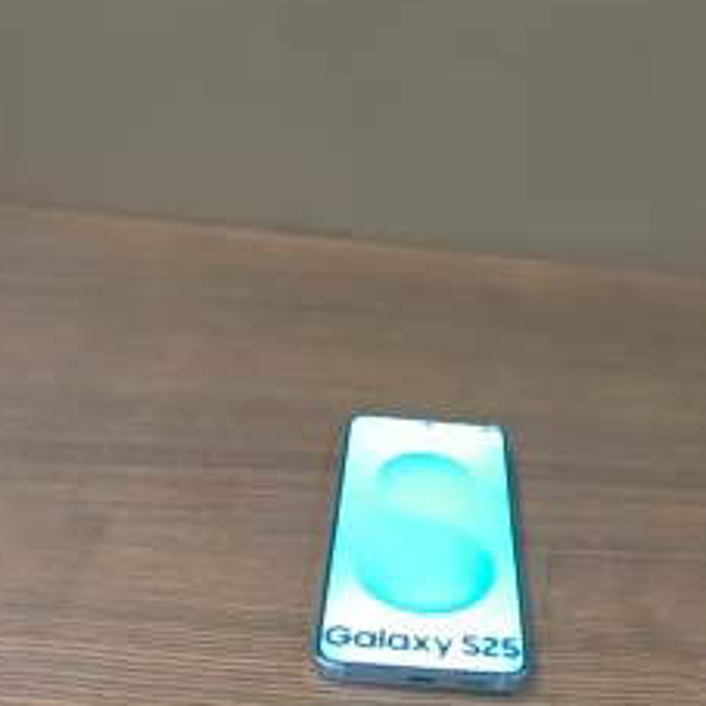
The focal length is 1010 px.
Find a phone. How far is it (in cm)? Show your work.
Location: (421, 595)
Opposite edges: (332, 546), (518, 560)
Span in pixels = sqrt((518 - 332)^2 + (560 - 546)^2) = 187 px
Physical span ≈ 6.7 cm
Distance = focal length * physical span / span in pixels = 1010 * 6.7 / 187 = 36.2 cm
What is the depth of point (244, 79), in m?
0.57
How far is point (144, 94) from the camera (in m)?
0.57
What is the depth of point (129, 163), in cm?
58.9
